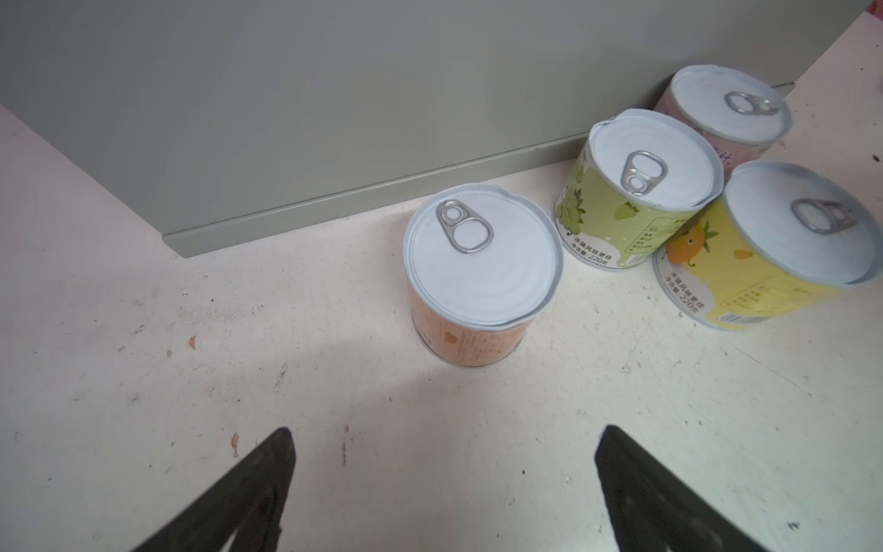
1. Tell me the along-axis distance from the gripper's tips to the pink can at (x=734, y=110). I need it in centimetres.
16.0 cm.
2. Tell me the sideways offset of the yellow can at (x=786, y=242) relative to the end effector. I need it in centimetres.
Close to 17.1 cm right.
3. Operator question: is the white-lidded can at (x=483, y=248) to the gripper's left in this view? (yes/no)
no
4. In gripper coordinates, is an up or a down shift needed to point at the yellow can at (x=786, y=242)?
Move the gripper up.
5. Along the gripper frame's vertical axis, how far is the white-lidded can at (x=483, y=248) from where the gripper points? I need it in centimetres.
The gripper should go 3.2 cm up.
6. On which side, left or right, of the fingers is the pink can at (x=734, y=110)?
Hmm, right.
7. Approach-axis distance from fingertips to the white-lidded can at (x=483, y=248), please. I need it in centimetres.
The white-lidded can at (x=483, y=248): 7.3 cm.
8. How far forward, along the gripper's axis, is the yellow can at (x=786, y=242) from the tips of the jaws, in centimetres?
7.9 cm ahead.
